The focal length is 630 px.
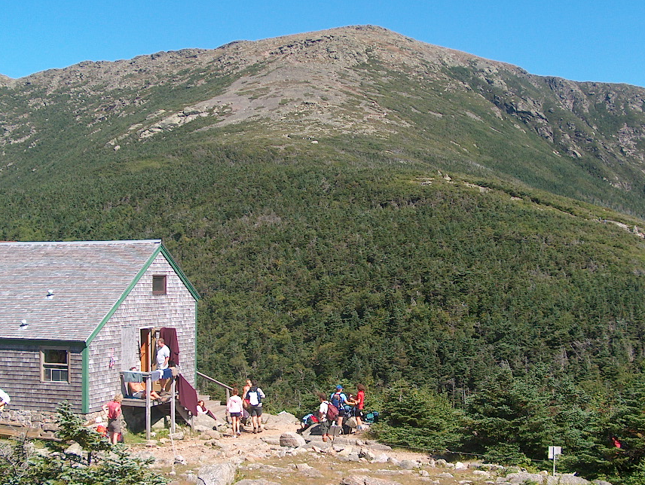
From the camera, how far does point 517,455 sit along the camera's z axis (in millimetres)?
16907

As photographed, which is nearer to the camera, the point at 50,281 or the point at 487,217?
the point at 50,281

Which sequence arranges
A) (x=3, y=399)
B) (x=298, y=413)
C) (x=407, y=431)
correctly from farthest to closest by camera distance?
(x=298, y=413) > (x=407, y=431) > (x=3, y=399)

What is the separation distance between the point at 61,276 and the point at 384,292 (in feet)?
95.3

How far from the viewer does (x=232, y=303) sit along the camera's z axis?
46.2 m

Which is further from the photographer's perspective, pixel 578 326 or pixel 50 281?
pixel 578 326

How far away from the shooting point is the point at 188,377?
21671 millimetres

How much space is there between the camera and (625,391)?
19.9 meters

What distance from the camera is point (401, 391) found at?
66.2 ft

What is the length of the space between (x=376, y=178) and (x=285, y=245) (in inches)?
644

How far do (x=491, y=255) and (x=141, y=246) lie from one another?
3531cm

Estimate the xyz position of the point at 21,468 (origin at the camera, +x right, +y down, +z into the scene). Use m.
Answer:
(-3.88, 2.91, 8.20)

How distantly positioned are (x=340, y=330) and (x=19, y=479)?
34.3m

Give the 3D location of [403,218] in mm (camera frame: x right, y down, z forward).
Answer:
(7396, -2221, 57489)

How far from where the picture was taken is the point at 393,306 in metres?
43.0

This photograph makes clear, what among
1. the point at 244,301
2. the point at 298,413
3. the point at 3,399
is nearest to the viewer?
the point at 3,399

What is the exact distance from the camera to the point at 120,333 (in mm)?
18469

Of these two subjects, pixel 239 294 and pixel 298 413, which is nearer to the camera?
pixel 298 413

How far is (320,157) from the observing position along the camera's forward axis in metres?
76.4

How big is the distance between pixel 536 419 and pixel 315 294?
101 feet

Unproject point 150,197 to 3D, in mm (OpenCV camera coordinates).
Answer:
(-17882, -4646, 66273)

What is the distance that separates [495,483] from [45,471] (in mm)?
10313

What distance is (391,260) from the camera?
165 ft
